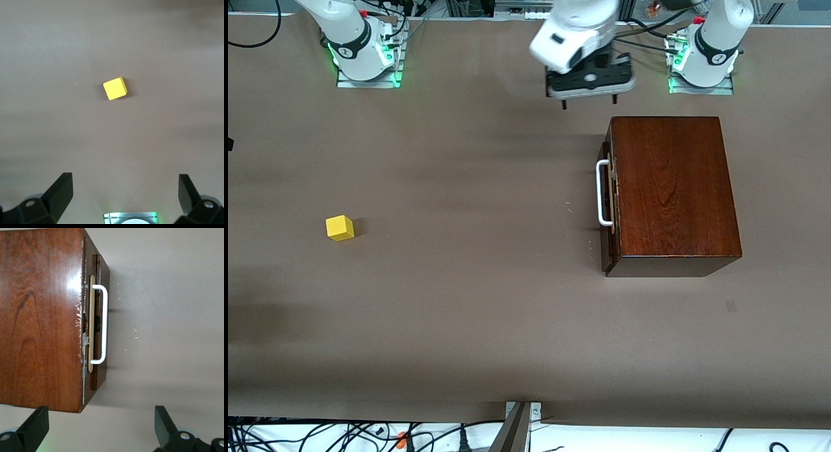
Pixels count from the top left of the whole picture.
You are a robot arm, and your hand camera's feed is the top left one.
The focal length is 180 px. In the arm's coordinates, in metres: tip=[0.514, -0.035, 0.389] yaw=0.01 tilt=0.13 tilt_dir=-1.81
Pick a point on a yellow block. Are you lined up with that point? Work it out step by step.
Yellow block: pixel (115, 88)
Spot straight below the gripper: (138, 101)
Error right in the image ≈ -0.061 m
Error up in the image ≈ 0.045 m
Image right, in the arm's axes = (cos(yaw), sin(yaw)) = (cos(0.01), sin(0.01)) = (1.000, 0.010)
Image up, in the arm's axes = (-sin(yaw), cos(yaw)) = (-0.010, 1.000)
Move = error right · image right + error up · image up = -0.061 · (1.000, 0.010) + 0.045 · (-0.010, 1.000) = (-0.061, 0.044) m
New position = tip + move = (0.514, -0.035) + (-0.061, 0.044) = (0.453, 0.009) m
Distance to move = √((-0.061)² + 0.044²) = 0.075 m
Lined up (within 0.02 m)? 0.075 ≥ 0.02, so no
